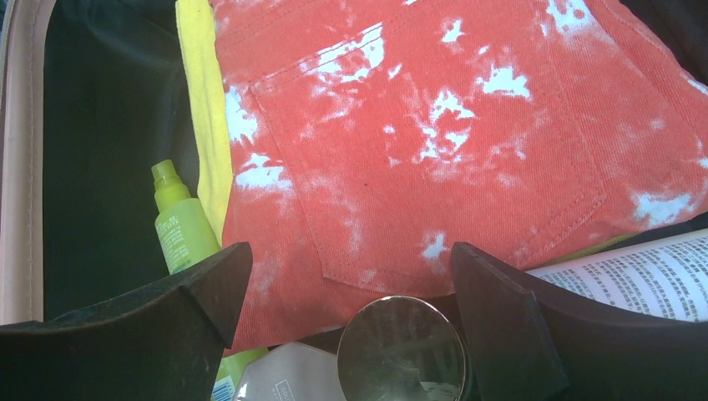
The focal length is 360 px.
From the viewpoint of someone looking back toward the camera, is the red garment located at (490, 124) on their right or left? -> left
To put the bottle located at (185, 233) dead centre, is aiming the camera a bit more to the right the correct fix? -> no
